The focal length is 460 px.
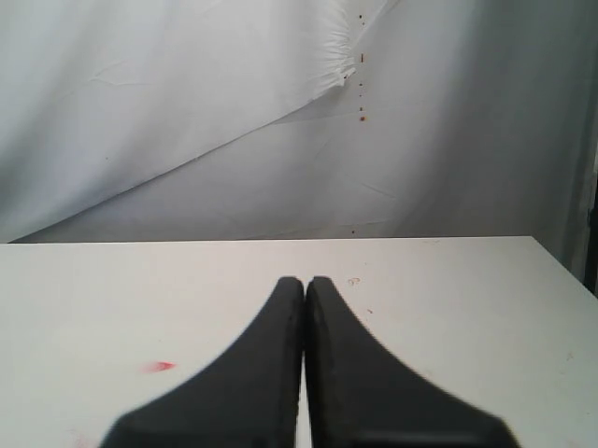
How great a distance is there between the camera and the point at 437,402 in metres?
0.062

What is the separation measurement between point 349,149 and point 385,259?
358mm

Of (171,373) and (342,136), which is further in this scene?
(342,136)

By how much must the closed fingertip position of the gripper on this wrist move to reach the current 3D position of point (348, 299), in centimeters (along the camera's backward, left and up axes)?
(-43.5, -6.0, -7.9)

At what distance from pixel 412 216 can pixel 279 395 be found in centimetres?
97.3

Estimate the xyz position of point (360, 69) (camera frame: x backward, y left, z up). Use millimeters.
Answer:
(-895, -120, 264)

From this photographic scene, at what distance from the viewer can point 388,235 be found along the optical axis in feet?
3.344

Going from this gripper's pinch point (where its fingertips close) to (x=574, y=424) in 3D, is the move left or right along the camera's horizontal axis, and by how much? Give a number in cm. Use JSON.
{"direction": "right", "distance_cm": 22.3}

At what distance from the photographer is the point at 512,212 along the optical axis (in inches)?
39.46

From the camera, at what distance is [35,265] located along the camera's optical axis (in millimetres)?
657

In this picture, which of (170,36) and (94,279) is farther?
(170,36)

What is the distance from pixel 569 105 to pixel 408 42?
0.346 m

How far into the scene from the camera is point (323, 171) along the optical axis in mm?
967

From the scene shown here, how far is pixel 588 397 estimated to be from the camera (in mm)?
406

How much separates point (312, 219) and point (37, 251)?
0.523 metres

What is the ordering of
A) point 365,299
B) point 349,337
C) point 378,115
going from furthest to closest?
point 378,115 > point 365,299 > point 349,337

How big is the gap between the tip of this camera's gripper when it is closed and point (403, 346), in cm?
38.4

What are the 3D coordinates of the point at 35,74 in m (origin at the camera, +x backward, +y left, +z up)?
(-0.877, 0.496, 0.248)

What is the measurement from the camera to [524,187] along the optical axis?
0.981 meters

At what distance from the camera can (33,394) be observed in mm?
421

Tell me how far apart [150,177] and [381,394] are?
0.954 m

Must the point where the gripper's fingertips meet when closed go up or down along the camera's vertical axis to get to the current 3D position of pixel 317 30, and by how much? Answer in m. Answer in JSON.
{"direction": "up", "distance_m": 0.360}

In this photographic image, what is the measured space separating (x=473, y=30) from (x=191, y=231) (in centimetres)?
69.6

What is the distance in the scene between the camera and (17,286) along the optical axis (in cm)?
60.4

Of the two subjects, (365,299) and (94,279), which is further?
(94,279)

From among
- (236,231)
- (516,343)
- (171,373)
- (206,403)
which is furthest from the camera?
(236,231)

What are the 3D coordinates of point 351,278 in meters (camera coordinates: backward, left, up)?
(-0.600, -0.070, -0.095)
